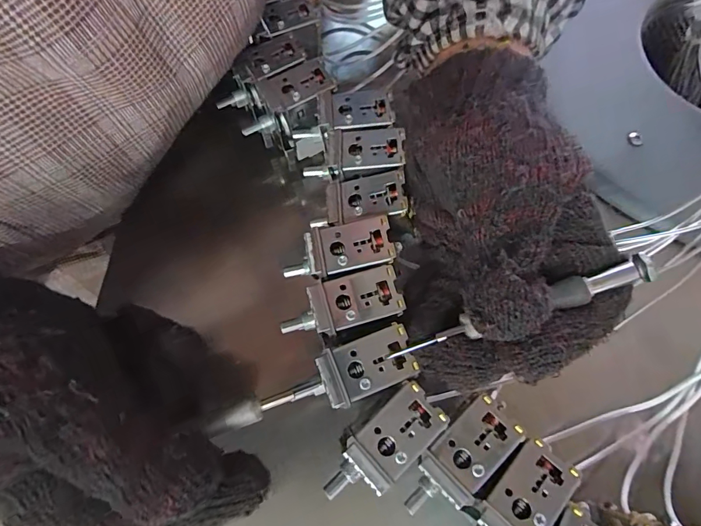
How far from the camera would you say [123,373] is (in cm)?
16.4

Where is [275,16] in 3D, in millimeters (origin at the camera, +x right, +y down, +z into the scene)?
(-41, -136, 242)

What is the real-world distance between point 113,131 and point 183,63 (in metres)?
0.04

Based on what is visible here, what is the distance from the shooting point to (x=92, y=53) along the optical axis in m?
0.15

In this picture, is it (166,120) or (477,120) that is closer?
(477,120)

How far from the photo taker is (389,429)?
16.5cm

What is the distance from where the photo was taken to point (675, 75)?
302 mm

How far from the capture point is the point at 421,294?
19.2 cm

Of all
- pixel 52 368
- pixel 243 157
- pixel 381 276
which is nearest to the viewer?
pixel 52 368

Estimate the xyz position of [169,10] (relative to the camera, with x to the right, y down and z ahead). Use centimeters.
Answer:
(-7.2, -10.0, 17.4)

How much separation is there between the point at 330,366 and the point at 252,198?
174 millimetres

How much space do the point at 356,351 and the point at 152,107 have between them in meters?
0.14

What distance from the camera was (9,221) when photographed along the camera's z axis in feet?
0.64

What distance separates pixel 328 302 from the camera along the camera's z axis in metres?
0.18

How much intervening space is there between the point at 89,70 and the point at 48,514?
15.3cm

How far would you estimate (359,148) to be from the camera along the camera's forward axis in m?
0.21

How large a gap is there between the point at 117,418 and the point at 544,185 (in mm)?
166

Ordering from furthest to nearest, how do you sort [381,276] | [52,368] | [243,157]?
1. [243,157]
2. [381,276]
3. [52,368]

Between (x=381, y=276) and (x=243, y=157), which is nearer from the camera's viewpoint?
(x=381, y=276)

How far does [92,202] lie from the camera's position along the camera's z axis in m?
0.21

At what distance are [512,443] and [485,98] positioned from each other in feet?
0.43

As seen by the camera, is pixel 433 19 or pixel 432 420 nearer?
pixel 432 420

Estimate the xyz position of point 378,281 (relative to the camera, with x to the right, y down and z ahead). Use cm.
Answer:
(1.2, 0.8, 18.8)
